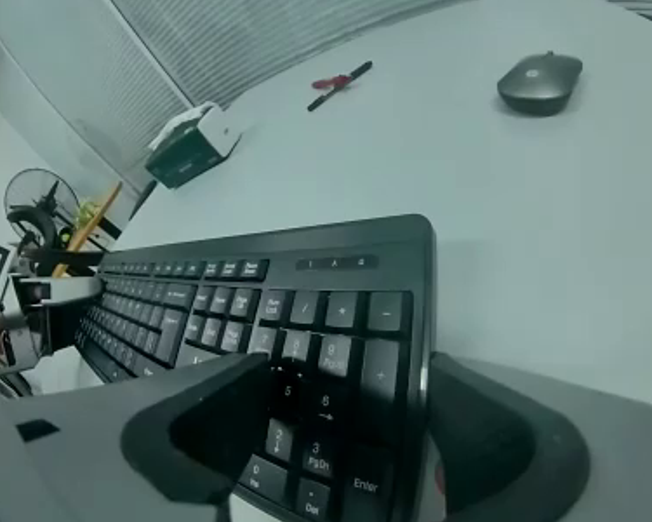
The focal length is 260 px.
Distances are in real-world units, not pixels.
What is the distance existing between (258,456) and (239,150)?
40.9 centimetres

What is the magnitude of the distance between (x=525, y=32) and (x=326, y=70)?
374 mm

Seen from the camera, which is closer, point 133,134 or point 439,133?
point 439,133

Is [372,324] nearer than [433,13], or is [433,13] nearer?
[372,324]

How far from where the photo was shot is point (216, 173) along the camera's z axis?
1.258 ft

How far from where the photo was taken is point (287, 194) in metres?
0.238

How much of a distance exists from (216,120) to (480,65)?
0.385 meters

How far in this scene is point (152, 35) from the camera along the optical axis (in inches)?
25.16

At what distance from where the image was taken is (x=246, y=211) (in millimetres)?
260

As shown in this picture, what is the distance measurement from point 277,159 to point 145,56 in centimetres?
97.7

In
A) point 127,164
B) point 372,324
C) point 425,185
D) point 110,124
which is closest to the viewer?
point 372,324

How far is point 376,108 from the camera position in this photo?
0.824 feet

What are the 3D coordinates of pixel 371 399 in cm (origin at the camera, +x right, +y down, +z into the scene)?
(1.5, 4.7, 8.5)

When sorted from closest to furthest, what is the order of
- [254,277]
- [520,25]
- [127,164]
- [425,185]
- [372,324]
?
[372,324] → [254,277] → [425,185] → [520,25] → [127,164]

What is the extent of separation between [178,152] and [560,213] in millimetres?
487

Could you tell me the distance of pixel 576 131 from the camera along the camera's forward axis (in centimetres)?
11.4

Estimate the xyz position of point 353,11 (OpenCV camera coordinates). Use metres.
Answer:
(0.061, -0.633, 0.493)

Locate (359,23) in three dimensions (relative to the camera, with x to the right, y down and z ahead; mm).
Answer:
(77, -616, 519)

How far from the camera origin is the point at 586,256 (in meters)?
0.087

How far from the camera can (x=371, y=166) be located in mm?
198

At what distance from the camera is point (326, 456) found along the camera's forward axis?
0.081 meters

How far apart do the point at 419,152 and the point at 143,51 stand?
1.134 meters

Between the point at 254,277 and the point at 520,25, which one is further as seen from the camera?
the point at 520,25
